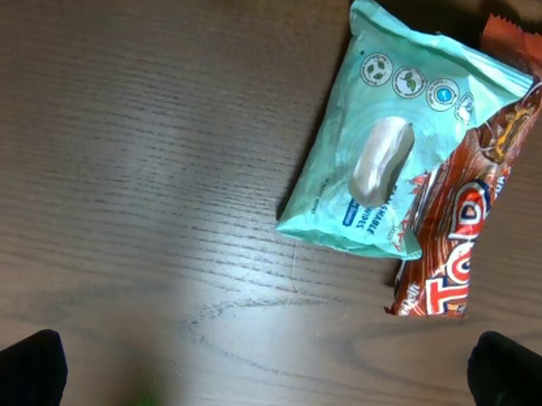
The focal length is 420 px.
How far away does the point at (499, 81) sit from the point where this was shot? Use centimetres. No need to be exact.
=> about 18 cm
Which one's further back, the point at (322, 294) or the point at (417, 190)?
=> the point at (322, 294)
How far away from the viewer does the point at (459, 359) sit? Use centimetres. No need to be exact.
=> about 31 cm
